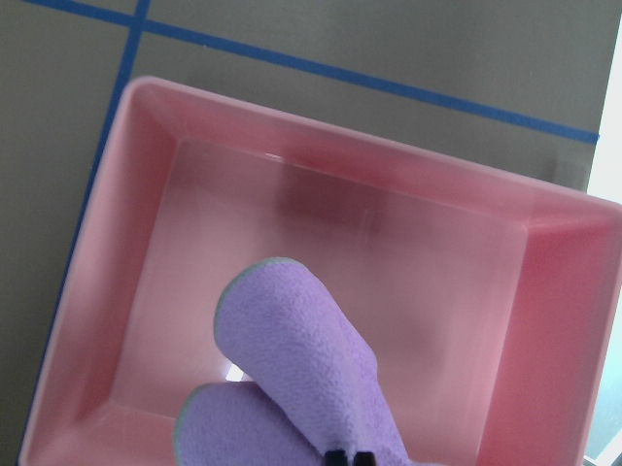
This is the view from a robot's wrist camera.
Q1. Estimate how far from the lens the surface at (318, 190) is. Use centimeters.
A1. 36.5

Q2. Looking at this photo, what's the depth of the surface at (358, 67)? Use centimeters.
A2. 37.2

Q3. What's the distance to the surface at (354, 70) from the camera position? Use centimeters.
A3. 37.2

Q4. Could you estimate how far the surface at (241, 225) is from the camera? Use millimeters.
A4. 361

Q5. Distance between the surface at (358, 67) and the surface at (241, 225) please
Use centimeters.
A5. 16.2

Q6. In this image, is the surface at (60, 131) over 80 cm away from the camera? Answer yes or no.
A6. No.

